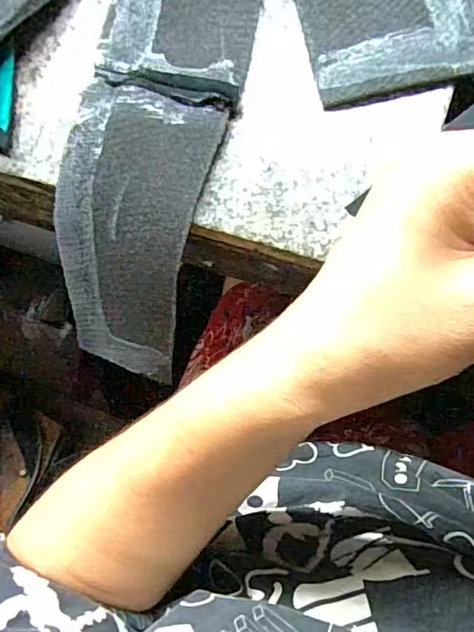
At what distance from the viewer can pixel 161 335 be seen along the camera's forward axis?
0.942 feet

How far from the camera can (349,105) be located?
0.839 feet

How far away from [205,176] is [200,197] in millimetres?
11

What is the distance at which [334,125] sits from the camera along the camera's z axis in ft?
0.838

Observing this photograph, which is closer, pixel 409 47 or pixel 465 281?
pixel 465 281

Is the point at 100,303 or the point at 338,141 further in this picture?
the point at 100,303

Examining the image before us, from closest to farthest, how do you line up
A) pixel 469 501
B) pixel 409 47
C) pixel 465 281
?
pixel 465 281 < pixel 409 47 < pixel 469 501

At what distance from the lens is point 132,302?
0.284 metres

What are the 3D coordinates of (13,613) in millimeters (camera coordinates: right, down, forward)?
(-94, 125, 207)

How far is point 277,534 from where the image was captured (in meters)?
0.305

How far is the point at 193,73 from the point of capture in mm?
260

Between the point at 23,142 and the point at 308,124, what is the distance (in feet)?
0.497

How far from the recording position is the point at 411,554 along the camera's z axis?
272 mm

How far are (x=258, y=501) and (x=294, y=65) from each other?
0.249 meters

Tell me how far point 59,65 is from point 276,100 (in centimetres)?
12.3

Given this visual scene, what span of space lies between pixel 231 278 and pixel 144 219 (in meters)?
0.053

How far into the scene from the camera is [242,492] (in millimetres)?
229

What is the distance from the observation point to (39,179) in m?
0.274

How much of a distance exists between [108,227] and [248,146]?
8.2cm

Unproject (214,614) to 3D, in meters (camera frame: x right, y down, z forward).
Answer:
(-0.010, 0.132, 0.218)

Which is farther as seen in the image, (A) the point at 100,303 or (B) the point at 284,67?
(A) the point at 100,303

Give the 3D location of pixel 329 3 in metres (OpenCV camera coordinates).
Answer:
(0.046, -0.155, 0.262)

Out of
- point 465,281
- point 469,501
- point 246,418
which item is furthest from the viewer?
point 469,501
